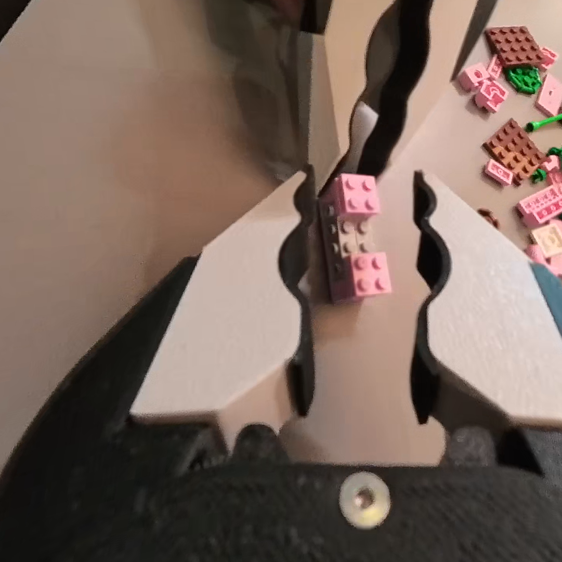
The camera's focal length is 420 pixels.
distance camera to the spot at pixel (287, 1) = 5.9 inches
depth excess of the spot at pixel (228, 37) over the spot at pixel (363, 25) = 2.3 inches
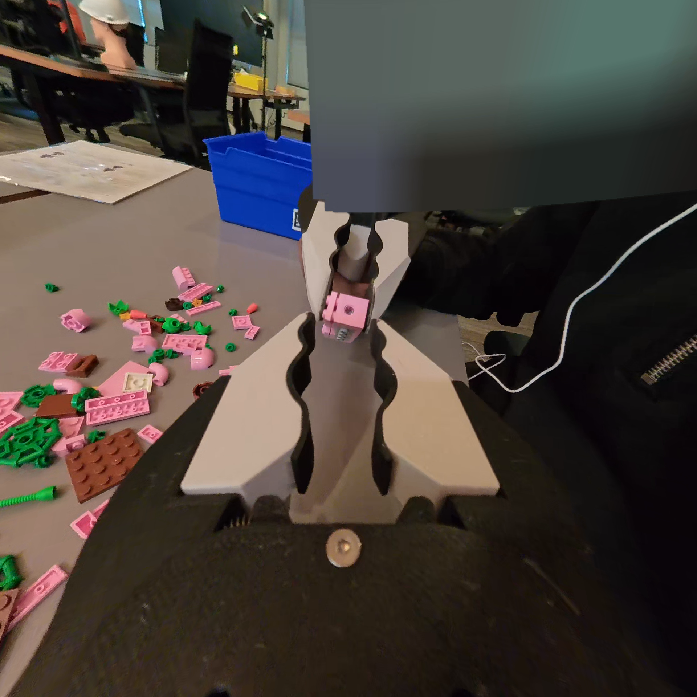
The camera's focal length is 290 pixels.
distance camera to the spot at pixel (15, 673) = 4.3 inches
depth excess of the spot at pixel (241, 279) over the spot at pixel (36, 544) = 8.1 inches
